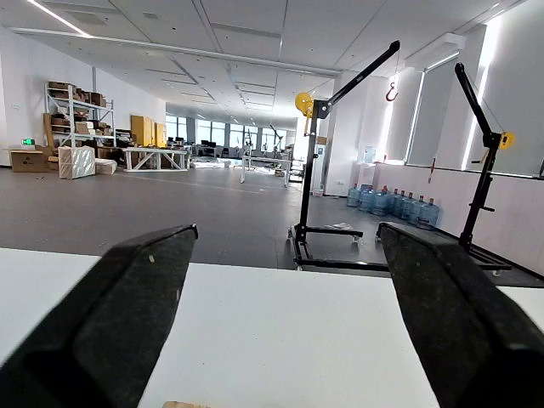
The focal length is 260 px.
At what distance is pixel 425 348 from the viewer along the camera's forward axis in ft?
0.23

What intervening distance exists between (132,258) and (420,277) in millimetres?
75

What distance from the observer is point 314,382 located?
0.23 metres

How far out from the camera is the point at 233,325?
0.958 ft

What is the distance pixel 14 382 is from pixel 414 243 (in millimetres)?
91

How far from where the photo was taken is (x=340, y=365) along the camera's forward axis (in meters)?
0.25

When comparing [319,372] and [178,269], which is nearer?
[178,269]

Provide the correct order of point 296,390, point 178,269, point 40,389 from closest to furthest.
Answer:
point 40,389 → point 178,269 → point 296,390

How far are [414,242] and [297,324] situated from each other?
0.853 feet

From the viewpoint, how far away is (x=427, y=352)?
0.223 ft

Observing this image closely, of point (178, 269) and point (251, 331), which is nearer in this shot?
point (178, 269)

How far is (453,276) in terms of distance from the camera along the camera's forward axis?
0.195ft

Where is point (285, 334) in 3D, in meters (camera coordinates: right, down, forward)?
(0.008, 0.130, 0.286)

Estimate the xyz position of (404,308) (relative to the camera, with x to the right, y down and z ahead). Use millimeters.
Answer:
(39, 28, 79)

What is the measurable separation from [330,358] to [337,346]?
0.02 m

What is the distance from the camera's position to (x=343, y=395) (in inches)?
8.74

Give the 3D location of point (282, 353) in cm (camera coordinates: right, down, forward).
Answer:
(0.5, 13.8, 26.1)

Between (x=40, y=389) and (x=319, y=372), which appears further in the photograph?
(x=319, y=372)

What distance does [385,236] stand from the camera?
0.10 meters

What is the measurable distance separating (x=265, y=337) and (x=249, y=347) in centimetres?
2.3

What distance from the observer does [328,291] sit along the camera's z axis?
0.38 meters

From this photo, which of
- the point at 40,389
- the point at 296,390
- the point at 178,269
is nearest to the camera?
the point at 40,389
